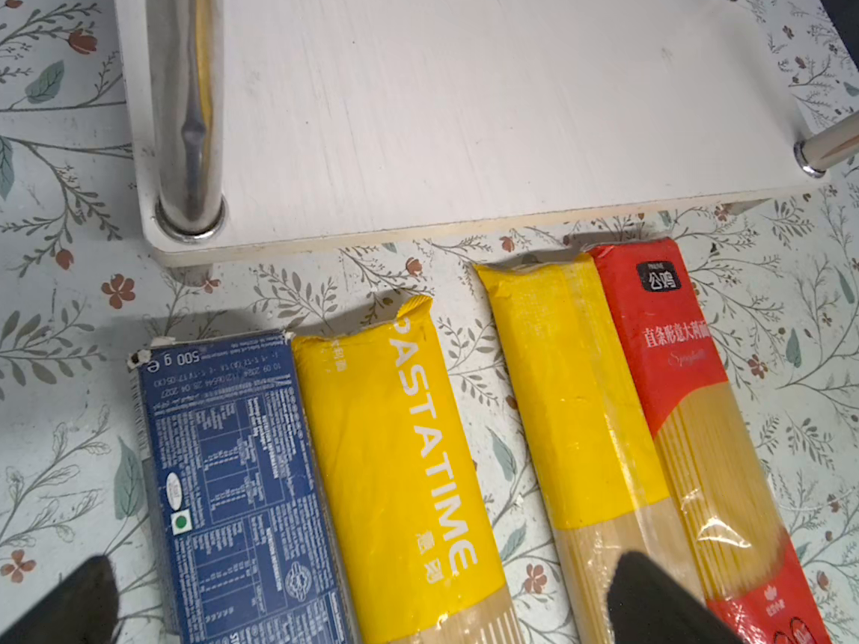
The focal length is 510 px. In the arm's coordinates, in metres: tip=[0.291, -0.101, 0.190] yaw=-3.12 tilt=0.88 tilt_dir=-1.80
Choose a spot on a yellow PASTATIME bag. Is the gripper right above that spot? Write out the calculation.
Yellow PASTATIME bag: at (395, 460)
Where the gripper would land: (266, 542)
Gap right in the picture ≈ 0.064 m
Gap up in the picture ≈ 0.034 m
Picture right, in the arm's axes = (cos(yaw), sin(yaw)) = (cos(-3.12), sin(-3.12)) = (-1.000, -0.022)
Picture up, in the arm's axes = (-sin(yaw), cos(yaw)) = (0.022, -1.000)
Move = gap right × picture right + gap up × picture up = 0.064 × (-1.000, -0.022) + 0.034 × (0.022, -1.000) = (-0.063, -0.035) m
Goal = tip + move = (0.291, -0.101) + (-0.063, -0.035) = (0.228, -0.136) m
Distance to move = √((-0.063)² + (-0.035)²) = 0.072 m
Lined up (within 0.02 m)? 0.072 ≥ 0.02, so no
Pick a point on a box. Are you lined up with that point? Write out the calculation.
Box: at (260, 616)
Where the gripper would land: (266, 542)
Gap right in the picture ≈ -0.002 m
Gap up in the picture ≈ -0.027 m
Picture right, in the arm's axes = (cos(yaw), sin(yaw)) = (cos(-3.12), sin(-3.12)) = (-1.000, -0.022)
Picture up, in the arm's axes = (-sin(yaw), cos(yaw)) = (0.022, -1.000)
Move = gap right × picture right + gap up × picture up = -0.002 × (-1.000, -0.022) + (-0.027) × (0.022, -1.000) = (0.001, 0.027) m
Goal = tip + move = (0.291, -0.101) + (0.001, 0.027) = (0.292, -0.074) m
Distance to move = √(0.001² + 0.027²) = 0.027 m
Lined up (within 0.02 m)? 0.027 ≥ 0.02, so no
